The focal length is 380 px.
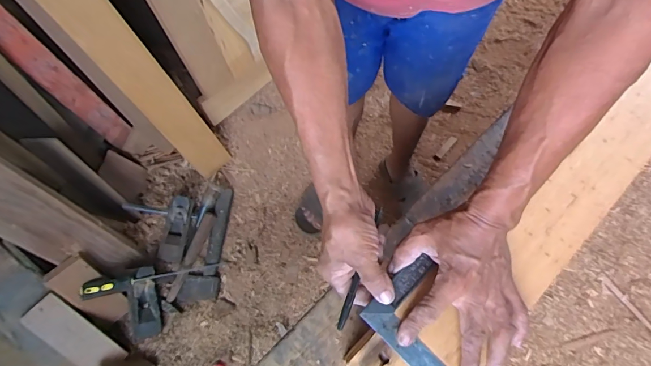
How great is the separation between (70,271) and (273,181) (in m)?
0.57

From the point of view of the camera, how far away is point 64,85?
1.00 meters

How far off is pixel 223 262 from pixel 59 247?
0.38m

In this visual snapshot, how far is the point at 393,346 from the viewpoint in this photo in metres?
0.41

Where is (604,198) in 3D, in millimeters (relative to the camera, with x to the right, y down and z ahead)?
(338, 19, 465)

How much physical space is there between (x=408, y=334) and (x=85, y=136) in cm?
105.0

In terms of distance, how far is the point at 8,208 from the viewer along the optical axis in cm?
75.6

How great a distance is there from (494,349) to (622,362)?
419 mm

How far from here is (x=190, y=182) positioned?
47.05 inches

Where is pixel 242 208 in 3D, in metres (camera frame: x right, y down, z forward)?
(-0.249, 0.076, 1.149)

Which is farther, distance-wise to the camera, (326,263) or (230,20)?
(230,20)

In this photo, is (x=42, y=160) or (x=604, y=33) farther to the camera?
(x=42, y=160)

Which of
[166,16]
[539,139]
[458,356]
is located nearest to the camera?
[539,139]

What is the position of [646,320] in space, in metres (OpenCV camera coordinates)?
(0.533, 0.229, 0.638)

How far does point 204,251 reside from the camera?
41.49 inches

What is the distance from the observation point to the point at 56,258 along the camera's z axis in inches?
33.88

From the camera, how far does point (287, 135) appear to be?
125.5cm

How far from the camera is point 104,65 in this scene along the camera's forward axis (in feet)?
2.65

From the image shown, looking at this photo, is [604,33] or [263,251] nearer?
[604,33]

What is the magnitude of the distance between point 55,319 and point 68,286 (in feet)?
0.24

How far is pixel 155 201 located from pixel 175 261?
0.643 feet

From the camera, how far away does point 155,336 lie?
96.1 cm

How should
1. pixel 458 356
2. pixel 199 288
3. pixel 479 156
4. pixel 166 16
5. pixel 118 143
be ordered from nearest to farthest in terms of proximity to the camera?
pixel 458 356 → pixel 479 156 → pixel 166 16 → pixel 199 288 → pixel 118 143
